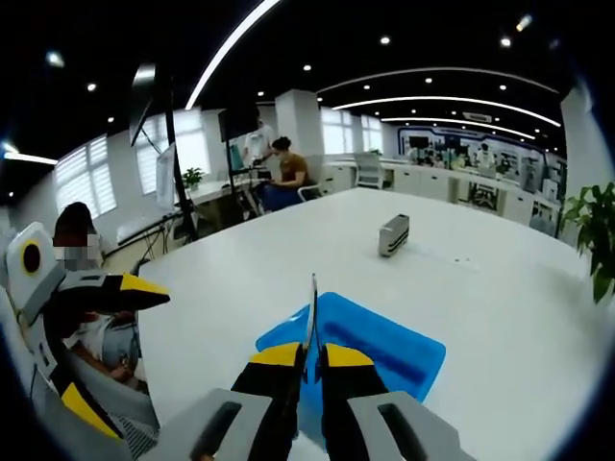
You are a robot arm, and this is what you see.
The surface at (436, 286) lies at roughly 31.4 centimetres from the camera.
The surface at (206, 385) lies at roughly 18.4 centimetres from the camera.
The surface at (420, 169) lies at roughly 214.8 centimetres from the camera.
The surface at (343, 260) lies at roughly 43.1 centimetres from the camera.
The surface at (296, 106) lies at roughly 321.2 centimetres from the camera.
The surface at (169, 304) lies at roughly 32.5 centimetres from the camera.
